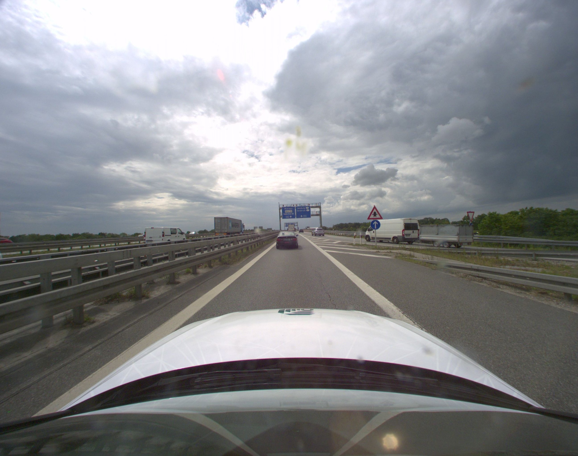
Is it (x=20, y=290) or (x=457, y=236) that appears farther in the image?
(x=457, y=236)

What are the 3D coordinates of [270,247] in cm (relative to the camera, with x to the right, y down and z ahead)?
(-198, 174, 1863)

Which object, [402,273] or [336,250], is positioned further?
[336,250]

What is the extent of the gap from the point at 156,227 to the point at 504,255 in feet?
78.4

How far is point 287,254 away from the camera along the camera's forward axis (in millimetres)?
13163

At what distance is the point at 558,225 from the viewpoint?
51.8 meters

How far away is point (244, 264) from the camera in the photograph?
31.7 feet

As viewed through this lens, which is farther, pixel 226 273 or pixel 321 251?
pixel 321 251

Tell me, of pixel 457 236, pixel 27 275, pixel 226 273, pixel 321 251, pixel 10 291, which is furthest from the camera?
pixel 457 236

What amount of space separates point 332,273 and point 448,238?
539 inches

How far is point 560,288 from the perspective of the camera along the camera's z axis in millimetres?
4260

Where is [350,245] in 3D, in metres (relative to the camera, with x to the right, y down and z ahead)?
(5.07, 1.60, 19.19)

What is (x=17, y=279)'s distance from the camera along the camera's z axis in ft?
8.73

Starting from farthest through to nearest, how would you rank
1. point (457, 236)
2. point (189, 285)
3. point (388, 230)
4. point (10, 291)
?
point (388, 230) > point (457, 236) > point (189, 285) > point (10, 291)

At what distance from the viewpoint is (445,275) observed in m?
6.45

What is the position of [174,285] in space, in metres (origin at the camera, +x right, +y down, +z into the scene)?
(-3.40, 1.66, 6.19)

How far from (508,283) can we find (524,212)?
7484 cm

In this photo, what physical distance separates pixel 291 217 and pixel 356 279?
70189mm

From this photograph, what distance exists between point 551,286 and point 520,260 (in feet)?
23.7

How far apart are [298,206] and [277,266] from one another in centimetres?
6832

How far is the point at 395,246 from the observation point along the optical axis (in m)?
17.1

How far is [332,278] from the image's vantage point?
6696mm

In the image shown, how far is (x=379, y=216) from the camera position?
16290 millimetres
